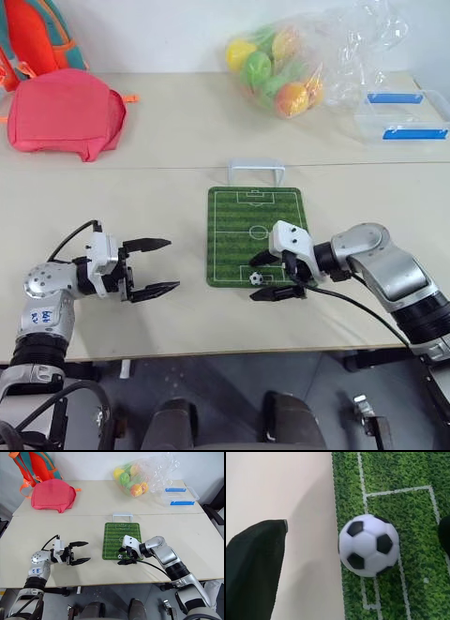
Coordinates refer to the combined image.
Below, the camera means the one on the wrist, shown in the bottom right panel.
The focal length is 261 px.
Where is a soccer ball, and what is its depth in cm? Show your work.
Location: (368, 545)
Opposite edges: (368, 514), (368, 577)
Apparent span = 577 - 514 = 63 px
Actual span ≈ 2.4 cm
Depth = focal length * actual span / apparent span = 261 * 2.4 / 63 = 9.9 cm
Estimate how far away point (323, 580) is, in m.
0.111
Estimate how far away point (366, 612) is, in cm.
10.3
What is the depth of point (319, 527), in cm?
12.0
